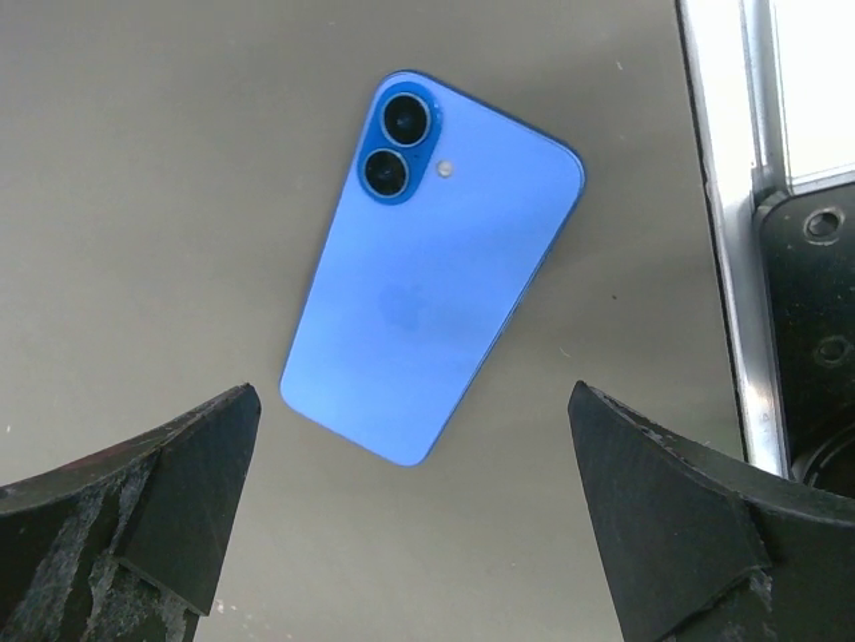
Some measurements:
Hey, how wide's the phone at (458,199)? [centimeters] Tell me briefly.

Side to side, the width of the phone at (458,199) is about 7.0 cm.

